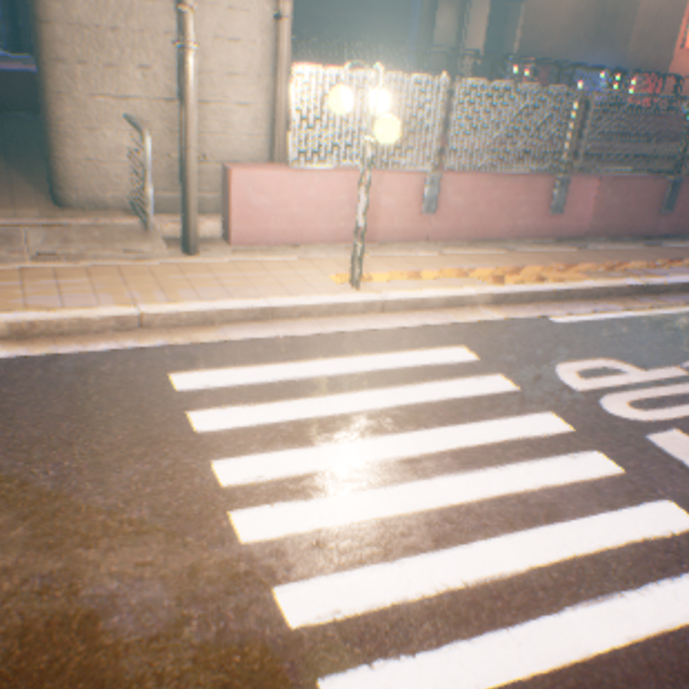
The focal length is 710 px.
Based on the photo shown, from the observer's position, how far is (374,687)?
344cm

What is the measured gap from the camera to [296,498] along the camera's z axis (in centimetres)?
492

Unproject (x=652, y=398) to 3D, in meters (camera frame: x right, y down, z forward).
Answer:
(3.07, 0.58, 7.00)

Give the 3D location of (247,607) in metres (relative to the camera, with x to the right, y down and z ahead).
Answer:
(-0.55, 1.51, 3.90)

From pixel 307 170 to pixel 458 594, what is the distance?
6.99m

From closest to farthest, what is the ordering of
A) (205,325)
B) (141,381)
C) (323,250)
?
(141,381) → (205,325) → (323,250)

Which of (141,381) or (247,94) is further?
(247,94)

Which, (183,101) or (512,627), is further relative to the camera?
(183,101)

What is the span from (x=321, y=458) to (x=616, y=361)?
4.05m

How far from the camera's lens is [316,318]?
26.7 feet

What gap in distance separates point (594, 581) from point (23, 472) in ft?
12.9

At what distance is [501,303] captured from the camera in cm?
914

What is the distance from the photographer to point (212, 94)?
10.4 metres

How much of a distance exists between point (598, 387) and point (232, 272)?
4.48 metres

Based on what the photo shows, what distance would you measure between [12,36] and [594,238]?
33420mm

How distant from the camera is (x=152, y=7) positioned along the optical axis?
9.70m

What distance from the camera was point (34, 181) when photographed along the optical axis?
38.1ft

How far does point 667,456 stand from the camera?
19.5 feet

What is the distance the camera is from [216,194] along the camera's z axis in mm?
10893

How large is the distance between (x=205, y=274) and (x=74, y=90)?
125 inches

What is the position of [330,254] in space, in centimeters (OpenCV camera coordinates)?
(-18, -116, 991)

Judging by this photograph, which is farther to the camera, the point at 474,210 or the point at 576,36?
the point at 576,36

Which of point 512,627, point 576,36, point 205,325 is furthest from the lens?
point 576,36
